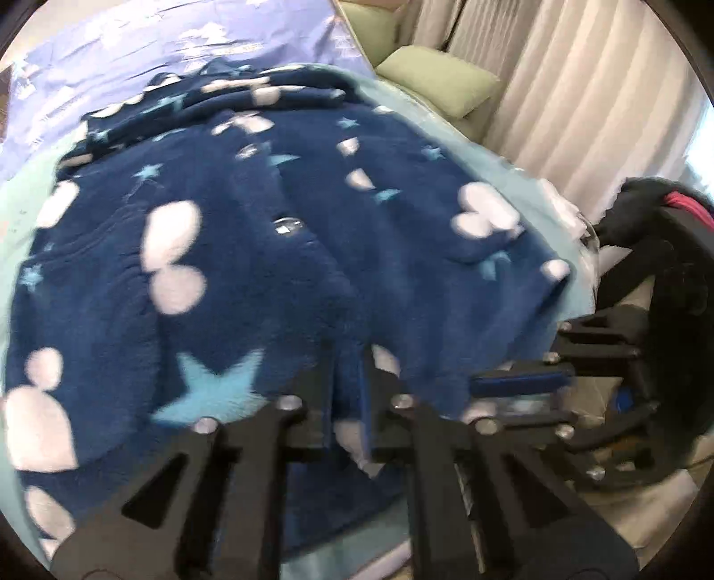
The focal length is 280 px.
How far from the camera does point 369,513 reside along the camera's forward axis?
0.09 meters

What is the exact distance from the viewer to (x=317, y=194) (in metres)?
0.17

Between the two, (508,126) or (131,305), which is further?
(508,126)

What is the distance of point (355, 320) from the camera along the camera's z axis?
0.13m

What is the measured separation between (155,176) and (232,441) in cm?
19.7

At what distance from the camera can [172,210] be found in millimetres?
141

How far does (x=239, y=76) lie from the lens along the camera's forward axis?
28.3cm

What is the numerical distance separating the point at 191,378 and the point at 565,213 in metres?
0.56

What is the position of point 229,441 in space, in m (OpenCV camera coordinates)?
(-0.032, 0.043, 0.061)

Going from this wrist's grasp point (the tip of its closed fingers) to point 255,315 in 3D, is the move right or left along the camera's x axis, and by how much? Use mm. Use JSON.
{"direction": "left", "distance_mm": 40}

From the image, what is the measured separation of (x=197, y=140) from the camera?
0.650ft

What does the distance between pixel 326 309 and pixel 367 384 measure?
46mm

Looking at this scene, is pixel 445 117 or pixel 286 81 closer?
pixel 286 81

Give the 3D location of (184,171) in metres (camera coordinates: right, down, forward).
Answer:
(-0.120, -0.083, 0.167)

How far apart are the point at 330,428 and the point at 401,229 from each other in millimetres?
131

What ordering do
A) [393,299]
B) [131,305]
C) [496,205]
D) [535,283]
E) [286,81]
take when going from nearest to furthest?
[131,305], [393,299], [535,283], [496,205], [286,81]

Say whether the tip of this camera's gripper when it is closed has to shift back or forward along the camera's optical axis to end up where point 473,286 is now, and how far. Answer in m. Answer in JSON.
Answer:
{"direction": "forward", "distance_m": 0.026}

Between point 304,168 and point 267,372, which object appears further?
point 304,168

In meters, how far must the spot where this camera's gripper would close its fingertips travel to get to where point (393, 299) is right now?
0.04

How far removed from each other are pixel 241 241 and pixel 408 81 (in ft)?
3.83

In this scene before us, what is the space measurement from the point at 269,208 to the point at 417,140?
0.19 m

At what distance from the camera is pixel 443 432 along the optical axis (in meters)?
0.06

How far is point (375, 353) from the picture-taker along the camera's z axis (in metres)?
0.11

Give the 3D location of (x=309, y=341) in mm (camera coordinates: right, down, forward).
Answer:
(-16, 25, 115)

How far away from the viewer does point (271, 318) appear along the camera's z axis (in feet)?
0.39

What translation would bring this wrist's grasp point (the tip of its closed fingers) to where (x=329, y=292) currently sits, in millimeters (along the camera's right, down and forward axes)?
(-8, -31, 0)

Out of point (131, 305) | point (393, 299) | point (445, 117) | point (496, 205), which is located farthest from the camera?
point (445, 117)
